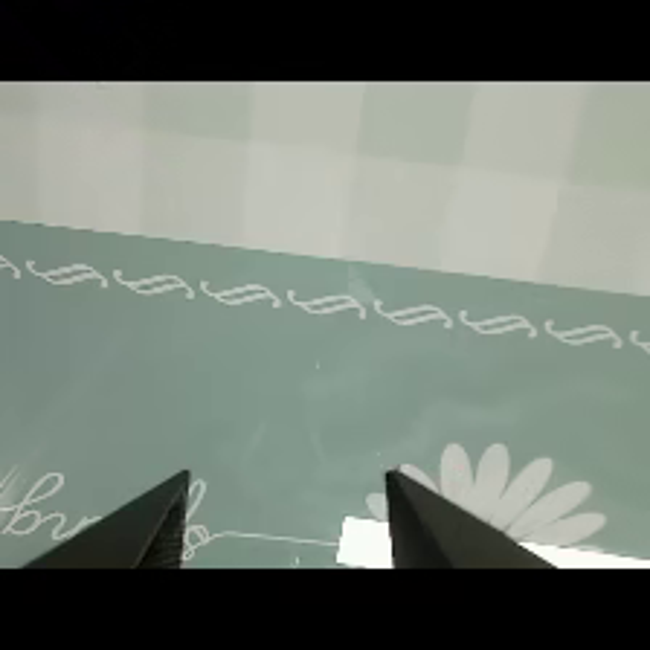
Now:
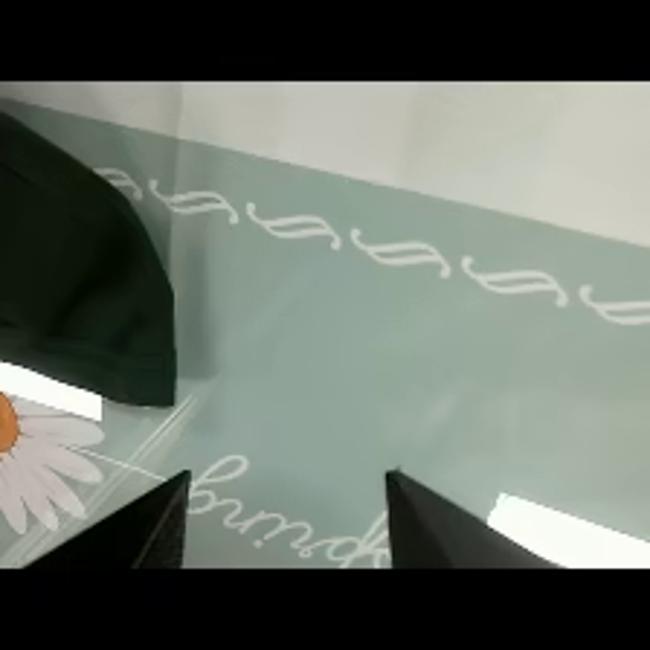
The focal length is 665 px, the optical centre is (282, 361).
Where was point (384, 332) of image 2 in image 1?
[154, 346]
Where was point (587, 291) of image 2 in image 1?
[288, 292]
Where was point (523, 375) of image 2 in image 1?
[261, 361]
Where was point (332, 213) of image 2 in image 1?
[95, 259]
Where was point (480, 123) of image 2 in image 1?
[189, 183]
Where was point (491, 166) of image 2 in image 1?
[204, 212]
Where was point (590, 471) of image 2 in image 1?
[323, 425]
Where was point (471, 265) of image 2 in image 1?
[206, 285]
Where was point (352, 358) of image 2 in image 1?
[133, 371]
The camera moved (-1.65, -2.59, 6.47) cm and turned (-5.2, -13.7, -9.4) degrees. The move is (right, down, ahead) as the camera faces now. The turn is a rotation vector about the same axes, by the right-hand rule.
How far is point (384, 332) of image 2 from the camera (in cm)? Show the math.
Same point in image 1: (154, 346)
Lens distortion: small
With the camera's turn undone = (154, 346) rotated by (5.2, 13.7, 9.4) degrees = (323, 278)
Parallax in x = 323 − 384 = -61 px
Pixels from centre = 323 − 282 = 41 px
Depth = (focal length × move right − pixels from centre × move ahead) / parallax = (665 × (-1.65) − 41 × 6.47) / (-61) = (-1097.25 − 265.27) / (-61) = -1362.52 / (-61) = 22.3 cm
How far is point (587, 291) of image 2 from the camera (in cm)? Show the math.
Same point in image 1: (288, 292)
Lens distortion: small
With the camera's turn undone = (288, 292) rotated by (5.2, 13.7, 9.4) degrees = (468, 242)
Parallax in x = 468 − 587 = -119 px
Pixels from centre = 468 − 282 = 186 px
Depth = (focal length × move right − pixels from centre × move ahead) / parallax = (665 × (-1.65) − 186 × 6.47) / (-119) = (-1097.25 − 1203.42) / (-119) = -2300.67 / (-119) = 19.3 cm
